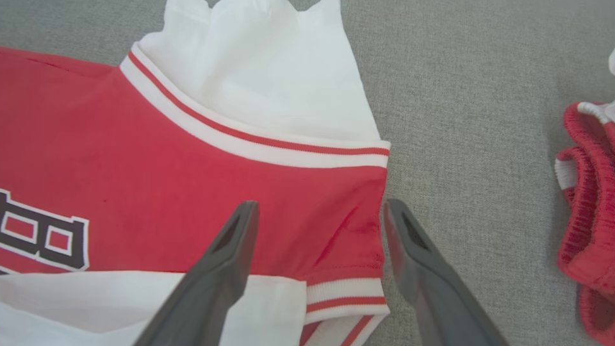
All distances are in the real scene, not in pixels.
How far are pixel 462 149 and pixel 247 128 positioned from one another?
0.394 ft

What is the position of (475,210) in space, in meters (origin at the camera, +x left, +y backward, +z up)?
(-0.090, -0.161, -0.020)

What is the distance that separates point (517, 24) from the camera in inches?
8.80

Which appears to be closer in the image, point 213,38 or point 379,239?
point 379,239

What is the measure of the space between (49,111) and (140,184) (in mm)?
78

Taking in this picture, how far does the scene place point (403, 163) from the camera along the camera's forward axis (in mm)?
173

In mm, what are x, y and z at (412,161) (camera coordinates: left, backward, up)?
(-59, -173, 7)

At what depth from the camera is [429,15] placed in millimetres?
225

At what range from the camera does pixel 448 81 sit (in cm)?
19.7

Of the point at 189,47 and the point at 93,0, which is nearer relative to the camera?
the point at 189,47

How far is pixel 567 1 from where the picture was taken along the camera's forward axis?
0.798ft

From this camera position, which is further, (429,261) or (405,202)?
(405,202)

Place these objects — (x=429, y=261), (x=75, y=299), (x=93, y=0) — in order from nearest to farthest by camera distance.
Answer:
1. (x=429, y=261)
2. (x=75, y=299)
3. (x=93, y=0)

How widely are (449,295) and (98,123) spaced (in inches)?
7.71

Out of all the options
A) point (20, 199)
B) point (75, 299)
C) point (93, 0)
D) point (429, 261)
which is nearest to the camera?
point (429, 261)

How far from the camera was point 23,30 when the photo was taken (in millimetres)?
221

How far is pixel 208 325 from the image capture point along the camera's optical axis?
2.71 inches

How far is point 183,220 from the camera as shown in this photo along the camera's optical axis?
0.514ft

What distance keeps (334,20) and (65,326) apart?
210mm

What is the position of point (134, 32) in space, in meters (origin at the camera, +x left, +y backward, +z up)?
(0.111, -0.216, 0.090)

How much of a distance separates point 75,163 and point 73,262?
0.053 m

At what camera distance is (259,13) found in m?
0.191

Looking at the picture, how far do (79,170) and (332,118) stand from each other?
13.6 centimetres
